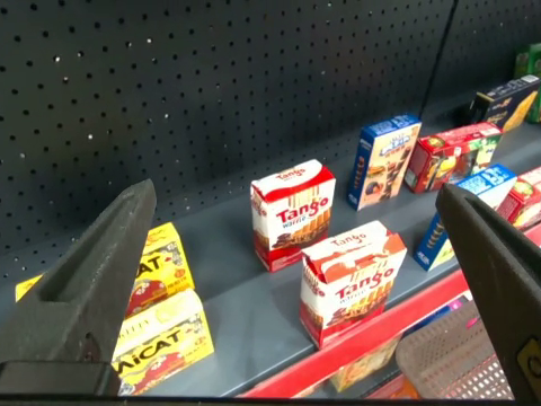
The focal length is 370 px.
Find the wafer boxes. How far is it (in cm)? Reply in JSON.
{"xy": [294, 214], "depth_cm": 44.7}
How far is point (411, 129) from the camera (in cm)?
50.9
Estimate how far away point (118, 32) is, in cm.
38.3
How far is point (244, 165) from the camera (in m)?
0.578
